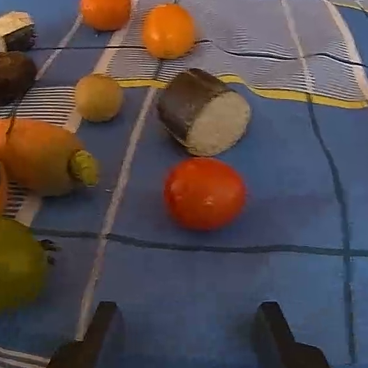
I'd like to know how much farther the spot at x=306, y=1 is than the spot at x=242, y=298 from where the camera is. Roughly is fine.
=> Approx. 18 centimetres.
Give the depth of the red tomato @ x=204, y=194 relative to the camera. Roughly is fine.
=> Approx. 14 centimetres.
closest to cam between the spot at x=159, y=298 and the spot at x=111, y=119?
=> The spot at x=159, y=298.
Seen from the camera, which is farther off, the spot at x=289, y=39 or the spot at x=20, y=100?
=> The spot at x=289, y=39.
